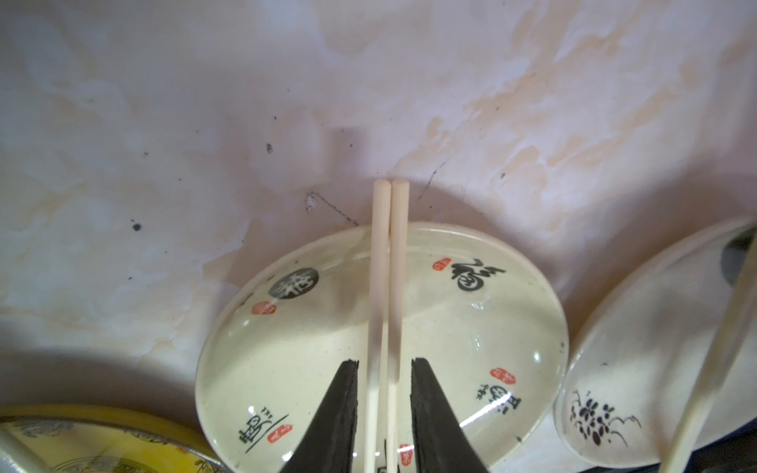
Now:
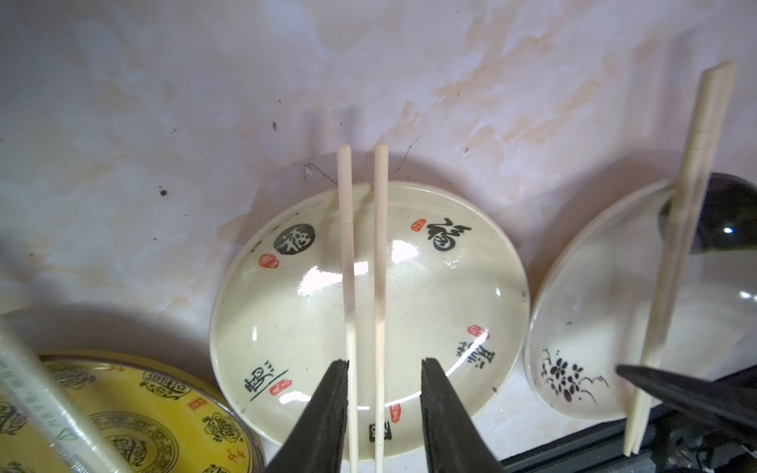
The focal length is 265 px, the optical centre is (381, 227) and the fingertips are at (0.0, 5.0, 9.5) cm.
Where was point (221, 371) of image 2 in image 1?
[211, 428]
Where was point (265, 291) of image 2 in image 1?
[260, 339]
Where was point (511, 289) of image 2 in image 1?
[546, 335]
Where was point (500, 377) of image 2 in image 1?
[526, 426]
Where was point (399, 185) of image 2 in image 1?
[421, 227]
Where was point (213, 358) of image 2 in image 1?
[200, 415]
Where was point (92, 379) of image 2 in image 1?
[69, 426]
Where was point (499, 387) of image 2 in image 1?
[525, 437]
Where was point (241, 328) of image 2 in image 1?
[233, 379]
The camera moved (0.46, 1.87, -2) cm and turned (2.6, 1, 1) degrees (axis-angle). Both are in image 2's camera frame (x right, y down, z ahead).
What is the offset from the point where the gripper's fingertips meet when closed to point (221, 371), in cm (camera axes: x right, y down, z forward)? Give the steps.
Same point in image 1: (211, 428)
Lens distortion: small
Corrected for the turn = (211, 428) rotated by (-2.6, -1, -1) degrees = (202, 453)
Shift in y = 453 - 371 = 82 px
Pixels from centre = 453 - 227 = 226 px
Depth = (focal length * move down - pixels from centre * move ahead) / shift = (265 * 1.87 - 226 * (-2)) / 82 = (495.55 - (-452)) / 82 = 947.55 / 82 = 11.6 cm
Right of the camera: about -7.0 cm
Down from the camera: about 6.0 cm
Offset = (right, down, depth) - fingertips = (-7.0, 6.0, 11.6) - (0.0, 5.0, 9.5) = (-7.0, 1.0, 2.1) cm
Between the fingers? no
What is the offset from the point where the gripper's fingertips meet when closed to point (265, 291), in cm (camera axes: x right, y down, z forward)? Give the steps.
Same point in image 1: (260, 339)
Lens distortion: small
Corrected for the turn = (260, 339) rotated by (-2.6, -1, -1) degrees = (254, 357)
Shift in y = 357 - 291 = 66 px
Pixels from centre = 357 - 227 = 130 px
Depth = (focal length * move down - pixels from centre * move ahead) / shift = (265 * 1.87 - 130 * (-2)) / 66 = (495.55 - (-260)) / 66 = 755.55 / 66 = 11.4 cm
Right of the camera: about -5.0 cm
Down from the camera: about 2.6 cm
Offset = (right, down, depth) - fingertips = (-5.0, 2.6, 11.4) - (0.0, 5.0, 9.5) = (-5.0, -2.4, 1.9) cm
Between the fingers? no
